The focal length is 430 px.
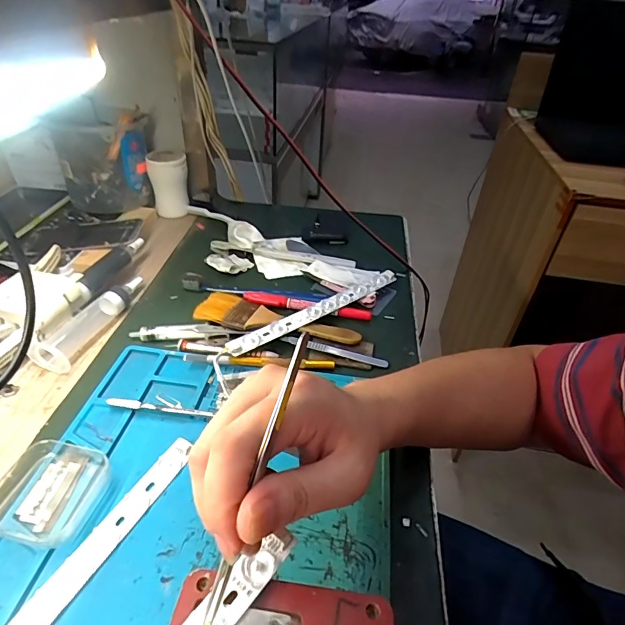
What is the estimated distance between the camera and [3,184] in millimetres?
644

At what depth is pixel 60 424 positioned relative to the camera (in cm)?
34.0

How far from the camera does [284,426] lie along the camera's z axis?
7.34 inches

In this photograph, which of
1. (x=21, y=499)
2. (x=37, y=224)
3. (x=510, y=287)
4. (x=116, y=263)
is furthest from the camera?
(x=510, y=287)

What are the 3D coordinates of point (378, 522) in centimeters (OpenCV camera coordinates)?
(4.4, 14.0, 28.4)

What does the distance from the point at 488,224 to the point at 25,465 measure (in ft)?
3.593

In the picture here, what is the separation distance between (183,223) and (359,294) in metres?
0.295

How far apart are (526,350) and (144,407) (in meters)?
0.341

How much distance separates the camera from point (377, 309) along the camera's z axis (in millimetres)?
468

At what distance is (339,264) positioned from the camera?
51.6cm

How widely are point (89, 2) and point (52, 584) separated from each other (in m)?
0.407

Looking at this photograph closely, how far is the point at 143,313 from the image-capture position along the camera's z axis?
0.451 m

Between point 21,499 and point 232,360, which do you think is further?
point 232,360

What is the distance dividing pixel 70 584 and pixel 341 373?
24.3cm

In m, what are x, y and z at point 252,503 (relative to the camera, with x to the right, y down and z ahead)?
(-0.024, 0.075, 0.168)

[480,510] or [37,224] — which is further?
[480,510]

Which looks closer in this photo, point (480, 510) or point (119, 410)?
point (119, 410)

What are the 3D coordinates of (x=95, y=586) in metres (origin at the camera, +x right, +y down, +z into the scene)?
(-0.127, 0.161, 0.250)

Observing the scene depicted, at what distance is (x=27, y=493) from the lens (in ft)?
0.939

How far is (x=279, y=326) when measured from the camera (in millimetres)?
415

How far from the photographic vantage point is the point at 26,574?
0.248 m

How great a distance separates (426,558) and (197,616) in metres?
0.149

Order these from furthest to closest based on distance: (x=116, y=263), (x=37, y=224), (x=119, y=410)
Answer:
(x=37, y=224), (x=116, y=263), (x=119, y=410)
